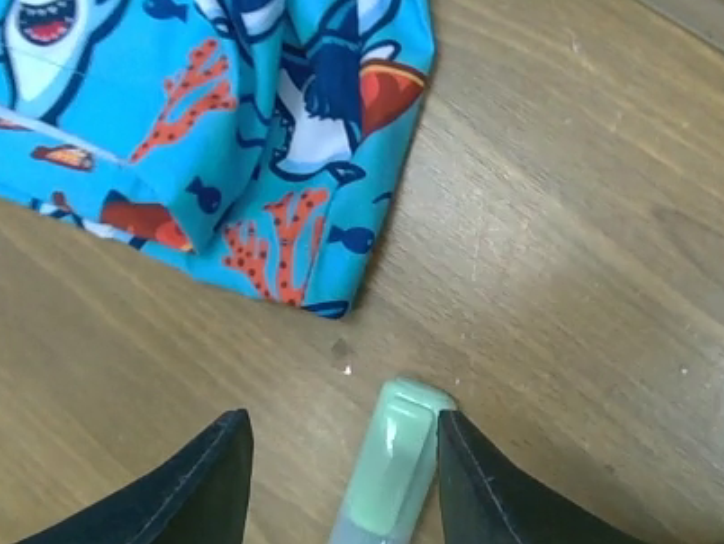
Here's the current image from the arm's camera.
Query: Camera distance of the surface at (x=370, y=170)?
[A] 443 millimetres [B] 208 millimetres [C] 46 millimetres [D] 98 millimetres
Result: B
Query: distance from camera to the surface at (x=433, y=254)?
[A] 219 millimetres [B] 324 millimetres
Result: A
Query: The surface at (x=699, y=537) from the surface at (x=220, y=510), distance?
[A] 237 millimetres [B] 151 millimetres
Result: B
Query: depth from camera for the surface at (x=220, y=510)
[A] 67 millimetres [B] 117 millimetres
Result: B
Query: For my depth test, please say which of the surface at (x=90, y=494) and the surface at (x=699, y=537) is the farther object.
[A] the surface at (x=699, y=537) [B] the surface at (x=90, y=494)
Result: B
Query: At what distance from the camera does the surface at (x=669, y=236) appear?
[A] 202 millimetres [B] 131 millimetres
Result: A
Query: Looking at this photo, what's the depth of the surface at (x=316, y=512)?
[A] 373 millimetres [B] 225 millimetres
Result: B
Query: Can you estimate how far the surface at (x=90, y=494) is from the surface at (x=433, y=254)?
[A] 310 millimetres [B] 71 millimetres [C] 148 millimetres
Result: C
